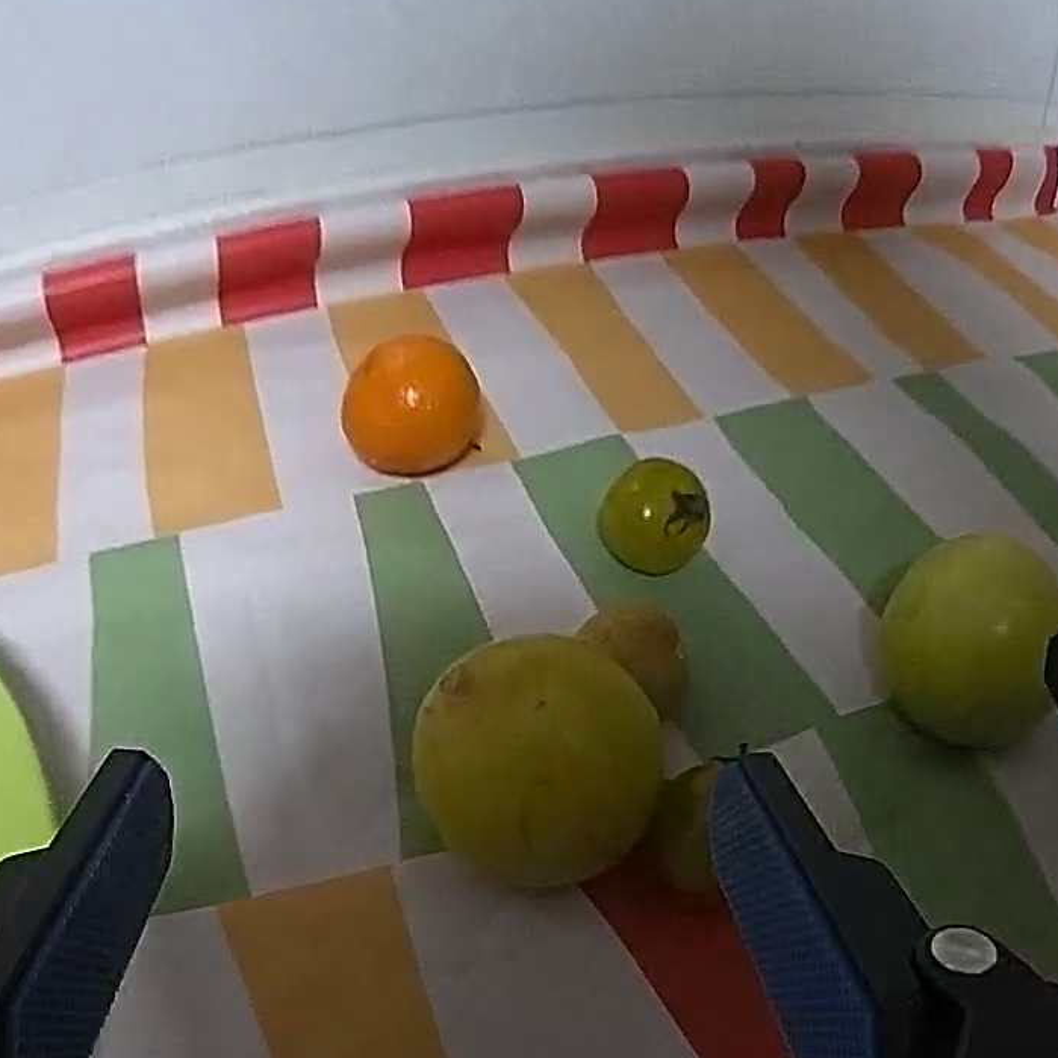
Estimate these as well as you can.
Query: If the camera may only move in a straight line, which of the big yellow-green fruit at (536,762) or the small green tomato at (657,515) is the shorter trip to bump?
Result: the big yellow-green fruit
Query: Would the small green tomato at (657,515) need a longer hook than the big yellow-green fruit at (536,762) to pull it in to the camera?
Result: yes
